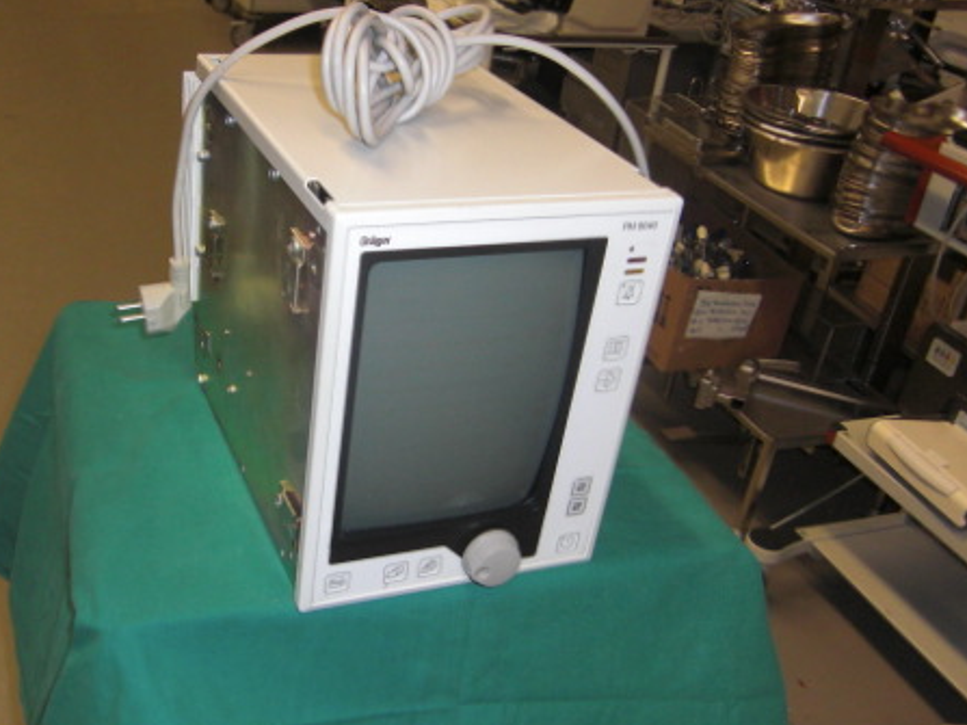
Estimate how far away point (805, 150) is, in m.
2.08
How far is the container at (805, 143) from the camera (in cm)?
215.5
